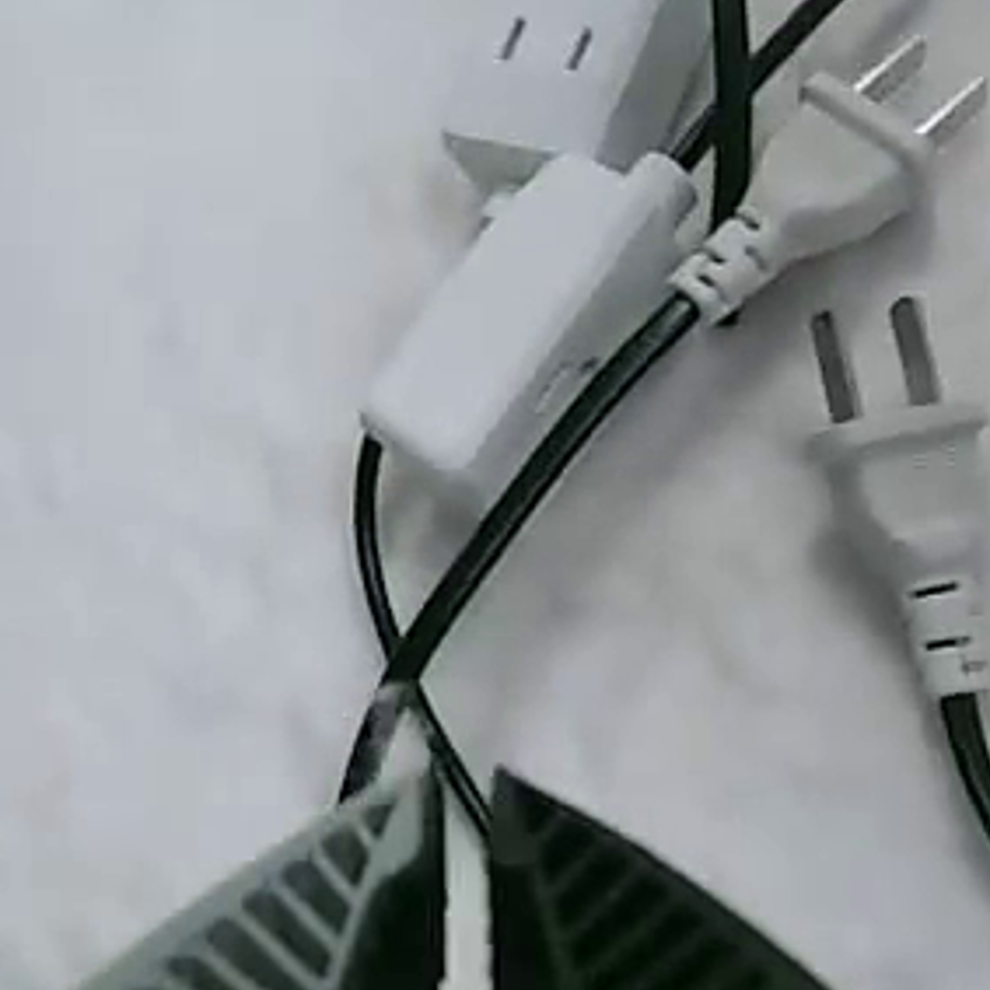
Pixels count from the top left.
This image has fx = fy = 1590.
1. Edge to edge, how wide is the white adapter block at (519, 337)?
0.021 m
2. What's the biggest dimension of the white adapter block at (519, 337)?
0.051 m
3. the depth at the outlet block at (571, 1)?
0.218 m
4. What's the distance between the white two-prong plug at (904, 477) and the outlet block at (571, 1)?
0.079 m
